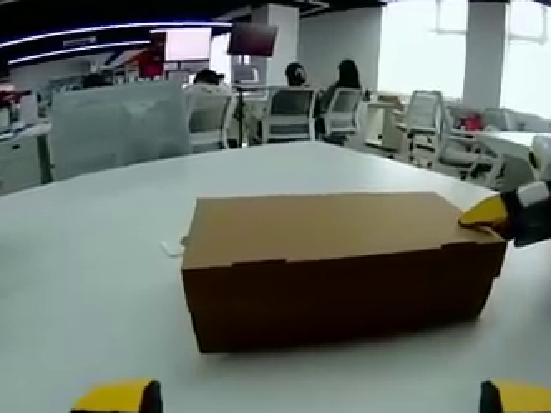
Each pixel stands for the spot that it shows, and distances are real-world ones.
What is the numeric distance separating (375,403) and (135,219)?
0.496 metres

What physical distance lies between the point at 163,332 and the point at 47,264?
22.3 cm

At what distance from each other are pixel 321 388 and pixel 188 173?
747mm

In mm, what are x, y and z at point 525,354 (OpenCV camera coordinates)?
(332, 193, 347)

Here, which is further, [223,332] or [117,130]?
[117,130]

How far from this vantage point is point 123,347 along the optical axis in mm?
300

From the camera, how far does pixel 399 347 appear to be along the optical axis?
357mm

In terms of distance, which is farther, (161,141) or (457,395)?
(161,141)

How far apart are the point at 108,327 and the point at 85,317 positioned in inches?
1.33

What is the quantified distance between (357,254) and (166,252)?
301mm

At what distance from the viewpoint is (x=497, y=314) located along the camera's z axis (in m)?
0.438

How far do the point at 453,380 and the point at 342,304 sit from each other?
6.15 inches

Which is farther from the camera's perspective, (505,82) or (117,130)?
(505,82)

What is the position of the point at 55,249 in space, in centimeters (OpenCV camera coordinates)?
(-33.4, 5.7, 44.9)

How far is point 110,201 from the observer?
65.5 centimetres

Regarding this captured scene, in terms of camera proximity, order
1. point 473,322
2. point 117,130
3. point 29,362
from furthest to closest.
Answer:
point 117,130
point 473,322
point 29,362

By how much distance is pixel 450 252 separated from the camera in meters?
0.327

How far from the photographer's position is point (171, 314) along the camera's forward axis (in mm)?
364

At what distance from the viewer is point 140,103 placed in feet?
3.496

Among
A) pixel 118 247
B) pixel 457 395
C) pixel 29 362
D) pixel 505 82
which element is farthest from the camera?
pixel 505 82

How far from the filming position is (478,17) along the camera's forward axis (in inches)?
148.30

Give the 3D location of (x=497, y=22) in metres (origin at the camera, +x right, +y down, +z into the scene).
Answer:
(2.923, -2.620, 3.579)

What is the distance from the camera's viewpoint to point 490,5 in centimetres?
357.2
